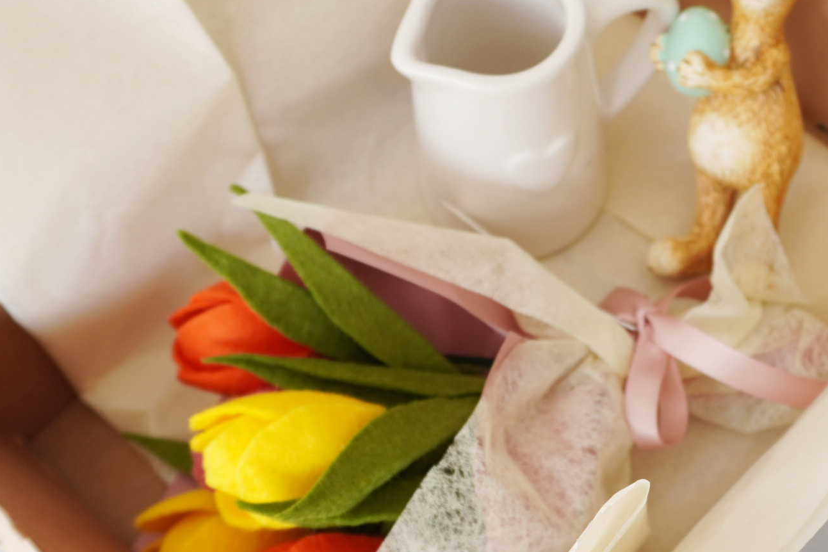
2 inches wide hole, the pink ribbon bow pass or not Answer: no
